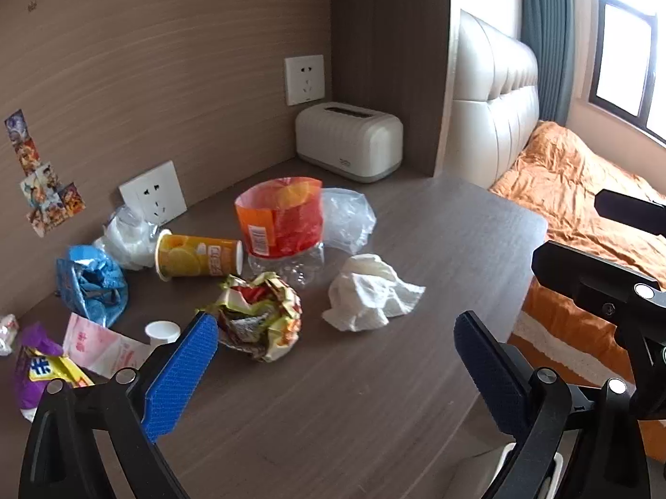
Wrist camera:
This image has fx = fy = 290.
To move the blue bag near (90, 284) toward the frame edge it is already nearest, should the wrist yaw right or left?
right
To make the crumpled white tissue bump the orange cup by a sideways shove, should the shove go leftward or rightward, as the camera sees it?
leftward
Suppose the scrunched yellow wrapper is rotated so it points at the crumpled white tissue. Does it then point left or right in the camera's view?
right
